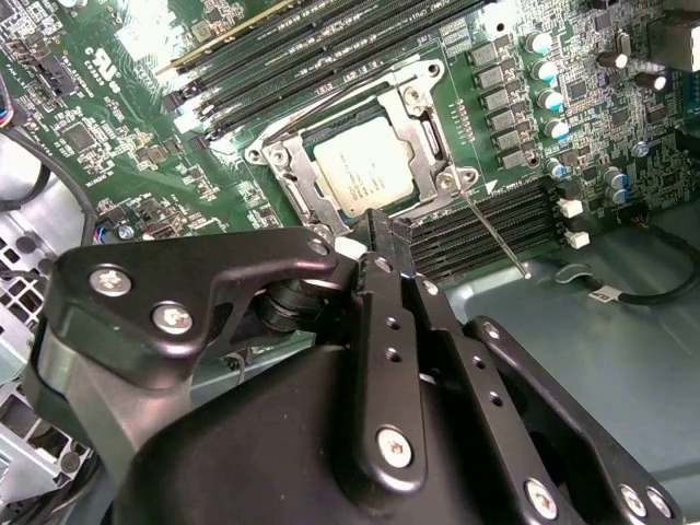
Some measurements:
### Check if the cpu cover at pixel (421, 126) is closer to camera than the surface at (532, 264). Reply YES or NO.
YES.

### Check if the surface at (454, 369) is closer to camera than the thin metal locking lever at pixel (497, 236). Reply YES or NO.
YES.

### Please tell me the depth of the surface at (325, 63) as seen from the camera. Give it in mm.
Depth: 192 millimetres.

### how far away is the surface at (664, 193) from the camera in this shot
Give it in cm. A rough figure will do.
I'd estimate 23 centimetres.

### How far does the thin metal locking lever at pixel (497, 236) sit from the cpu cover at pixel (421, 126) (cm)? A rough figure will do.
About 8 centimetres.

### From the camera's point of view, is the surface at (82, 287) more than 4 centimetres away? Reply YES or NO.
YES.

